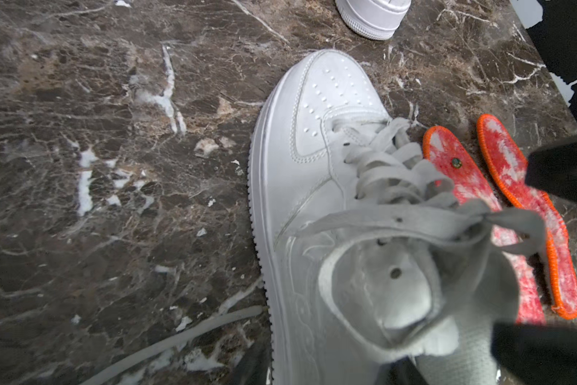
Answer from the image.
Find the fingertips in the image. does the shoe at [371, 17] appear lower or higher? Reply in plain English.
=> In the image, the shoe at [371, 17] appears higher than the fingertips.
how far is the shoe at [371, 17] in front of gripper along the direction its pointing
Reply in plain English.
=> The shoe at [371, 17] lies ahead of the gripper tips, along the gripper axis, by 250 millimetres.
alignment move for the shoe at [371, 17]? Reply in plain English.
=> For a straight-on approach to the shoe at [371, 17], shift the end effector 53 millimetres to the right and 142 millimetres up.
